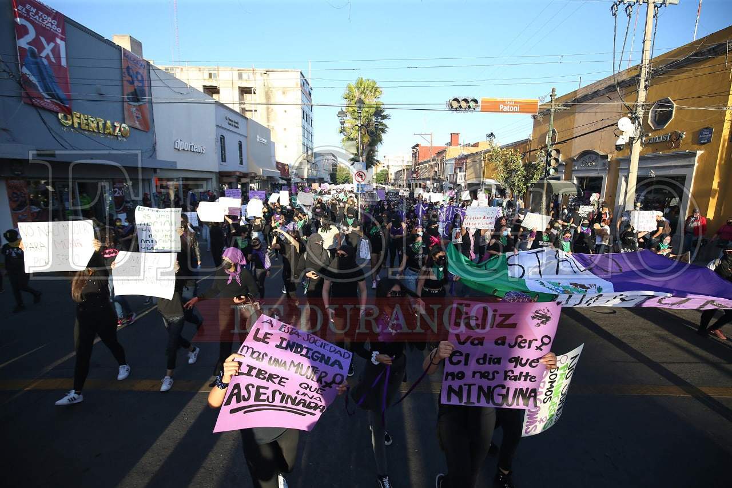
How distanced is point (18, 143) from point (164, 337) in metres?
11.2

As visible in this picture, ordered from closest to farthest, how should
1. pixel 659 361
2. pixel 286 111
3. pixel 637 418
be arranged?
1. pixel 637 418
2. pixel 659 361
3. pixel 286 111

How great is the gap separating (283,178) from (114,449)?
50.1m

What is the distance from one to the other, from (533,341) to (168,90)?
25270 mm

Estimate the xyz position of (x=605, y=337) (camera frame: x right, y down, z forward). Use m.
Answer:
(4.15, 1.62, 6.16)

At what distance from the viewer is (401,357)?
326 cm

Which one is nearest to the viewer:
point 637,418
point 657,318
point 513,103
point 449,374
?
point 449,374

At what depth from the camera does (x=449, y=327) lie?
2984 millimetres

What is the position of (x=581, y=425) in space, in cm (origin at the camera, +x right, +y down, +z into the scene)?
(234, 196, 385)

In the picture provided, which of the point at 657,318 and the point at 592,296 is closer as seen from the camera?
the point at 592,296

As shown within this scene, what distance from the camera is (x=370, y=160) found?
1618 inches

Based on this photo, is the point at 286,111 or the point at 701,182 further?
the point at 286,111

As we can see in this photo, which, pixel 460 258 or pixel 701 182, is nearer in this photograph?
pixel 460 258

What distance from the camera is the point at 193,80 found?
171ft

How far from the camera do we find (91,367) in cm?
506

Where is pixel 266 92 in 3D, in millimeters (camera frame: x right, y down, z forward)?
(-15695, -23972, 56281)

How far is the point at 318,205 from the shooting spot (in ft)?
61.0

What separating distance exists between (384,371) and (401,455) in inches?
40.0

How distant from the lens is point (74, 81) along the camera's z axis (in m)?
14.8

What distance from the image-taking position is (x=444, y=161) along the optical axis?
61.9 metres

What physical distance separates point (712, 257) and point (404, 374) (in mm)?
15941

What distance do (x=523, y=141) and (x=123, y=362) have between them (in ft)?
110

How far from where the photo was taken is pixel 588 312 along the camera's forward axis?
746 cm
